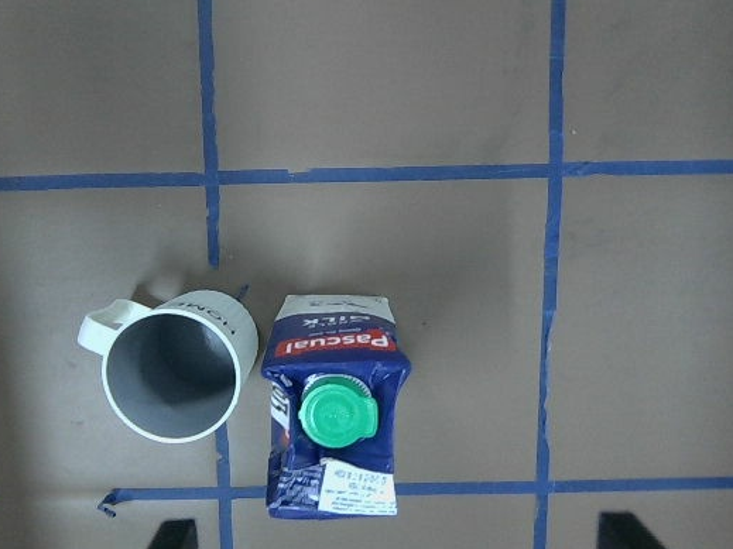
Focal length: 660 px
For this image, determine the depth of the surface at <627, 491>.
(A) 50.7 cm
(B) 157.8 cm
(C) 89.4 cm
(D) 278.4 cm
(A)
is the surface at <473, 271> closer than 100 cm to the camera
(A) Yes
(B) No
(A)
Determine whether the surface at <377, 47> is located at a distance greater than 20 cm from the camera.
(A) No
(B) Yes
(B)
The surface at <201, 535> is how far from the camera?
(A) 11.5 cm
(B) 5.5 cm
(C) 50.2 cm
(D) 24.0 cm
(C)
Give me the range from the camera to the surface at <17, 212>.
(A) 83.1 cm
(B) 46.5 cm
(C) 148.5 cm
(B)
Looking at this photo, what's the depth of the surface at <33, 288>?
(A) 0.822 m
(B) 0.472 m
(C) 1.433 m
(B)
